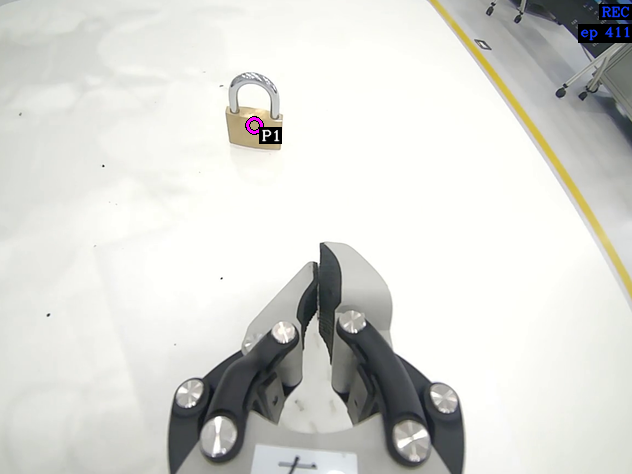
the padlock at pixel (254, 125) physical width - 1.6 inches
